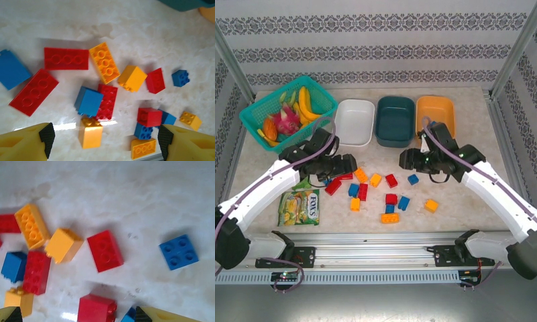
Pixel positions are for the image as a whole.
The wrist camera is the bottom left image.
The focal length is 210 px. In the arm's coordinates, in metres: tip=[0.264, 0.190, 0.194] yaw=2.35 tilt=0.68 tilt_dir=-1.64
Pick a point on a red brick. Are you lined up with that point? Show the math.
Red brick: pixel (96, 310)
Spot straight below the gripper: (146, 272)
Offset right in the picture ≈ -0.056 m
Offset up in the picture ≈ -0.046 m
Picture right, in the arm's axes = (cos(yaw), sin(yaw)) = (cos(2.35), sin(2.35)) = (-0.703, 0.711)
Picture up, in the arm's axes = (-sin(yaw), cos(yaw)) = (-0.711, -0.703)
Move = offset right × picture right + offset up × picture up = -0.056 × (-0.703, 0.711) + (-0.046) × (-0.711, -0.703) = (0.072, -0.007) m
Target = tip + move = (0.264, 0.190) + (0.072, -0.007) = (0.336, 0.183) m
Distance to move = √(0.072² + (-0.007)²) = 0.072 m
Lined up (within 0.02 m)? 0.072 ≥ 0.02, so no
